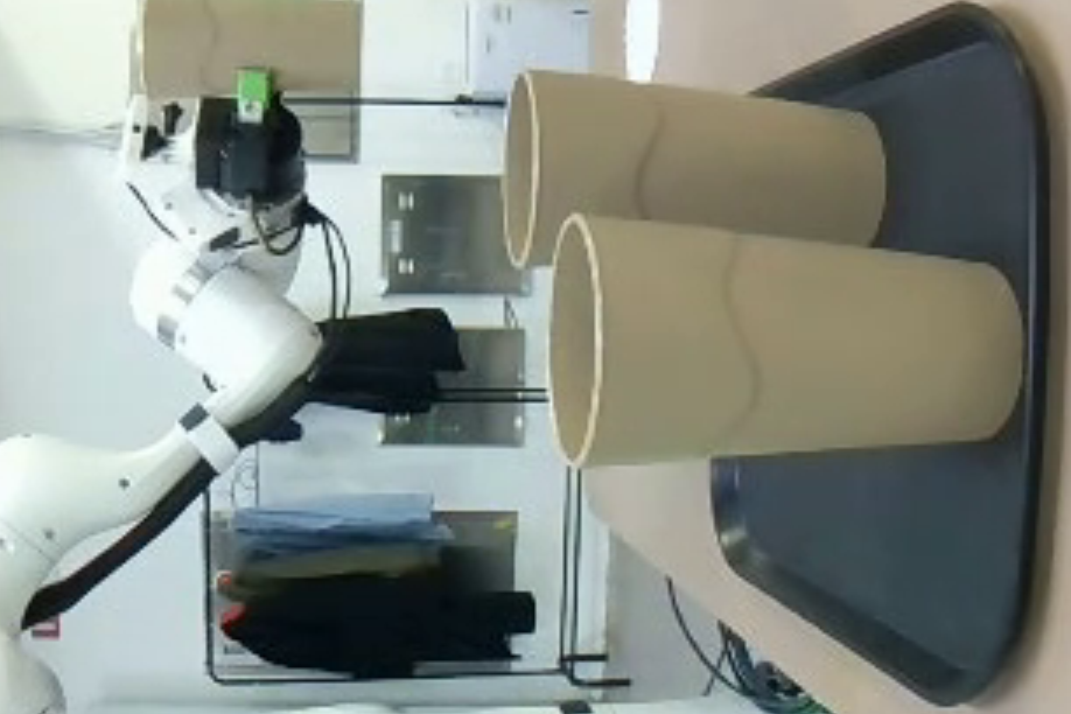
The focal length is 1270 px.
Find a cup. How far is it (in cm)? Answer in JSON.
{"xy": [596, 148], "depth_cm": 48.8}
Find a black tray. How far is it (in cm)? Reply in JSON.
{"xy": [901, 551], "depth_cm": 50.8}
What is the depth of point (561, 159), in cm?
48.7
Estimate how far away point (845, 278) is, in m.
0.404
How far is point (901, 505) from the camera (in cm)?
50.6
